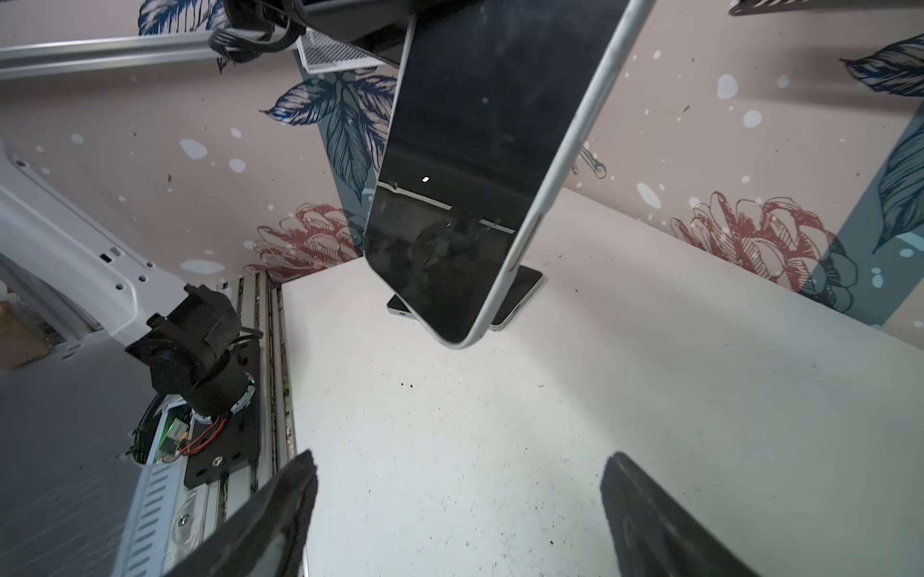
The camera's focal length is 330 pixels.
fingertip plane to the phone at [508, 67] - 2in
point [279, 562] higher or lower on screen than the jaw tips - lower
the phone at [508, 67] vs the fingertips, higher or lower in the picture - higher
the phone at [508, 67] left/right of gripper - right
